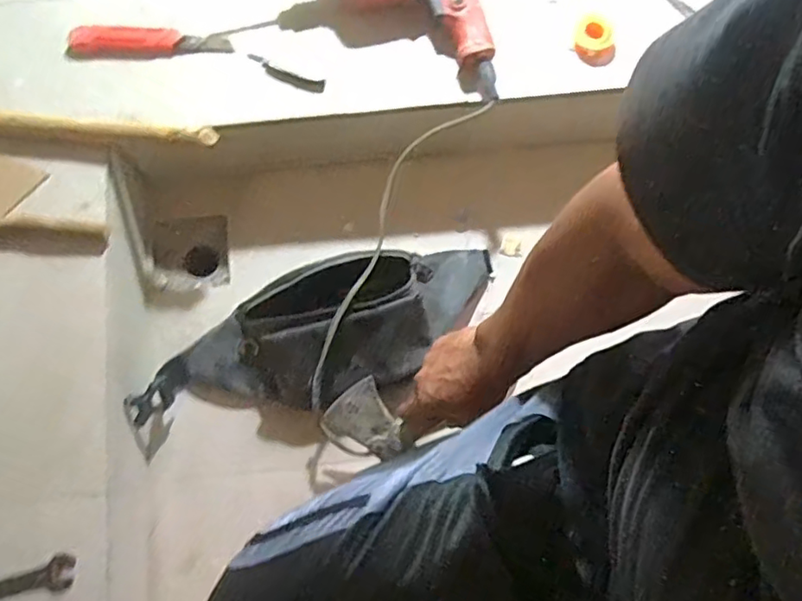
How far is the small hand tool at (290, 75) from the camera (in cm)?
72.2
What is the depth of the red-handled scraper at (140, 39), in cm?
72.1
